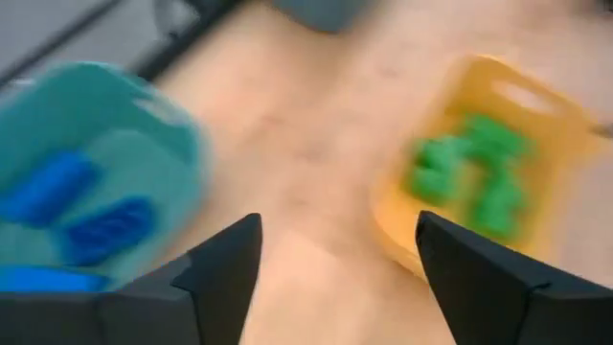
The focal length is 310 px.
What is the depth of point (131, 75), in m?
0.309
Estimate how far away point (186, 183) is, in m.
0.287
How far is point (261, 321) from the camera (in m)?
0.257
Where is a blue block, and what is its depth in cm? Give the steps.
Location: (34, 202)
Endpoints: (32, 172), (64, 210)
Size in the image = √((64 - 32)² + (210 - 172)²) = 50 px
Real size ≈ 3.8 cm
Depth = focal length · real size / size in the image = 310 · 3.8 / 50 = 23.6 cm
